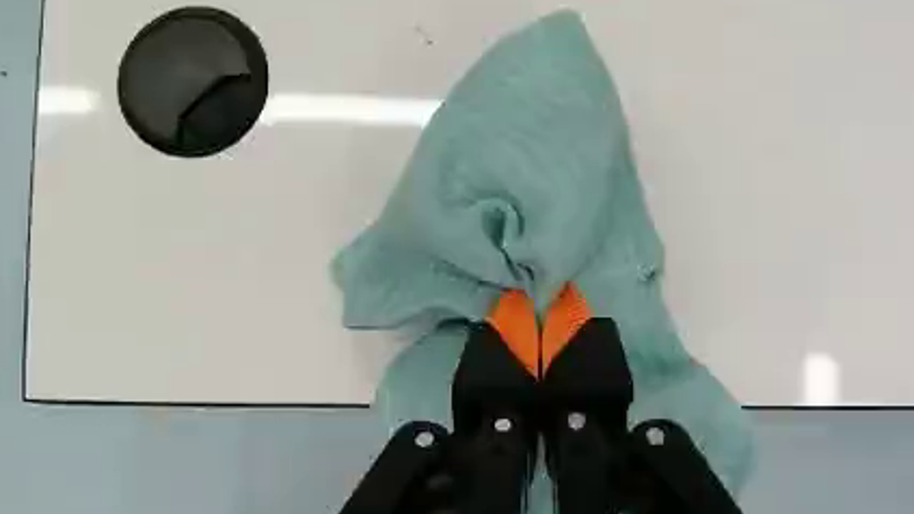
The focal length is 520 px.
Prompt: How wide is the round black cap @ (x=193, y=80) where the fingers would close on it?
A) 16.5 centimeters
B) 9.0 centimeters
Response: B) 9.0 centimeters

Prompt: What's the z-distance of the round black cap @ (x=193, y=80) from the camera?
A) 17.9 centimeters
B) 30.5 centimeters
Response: B) 30.5 centimeters

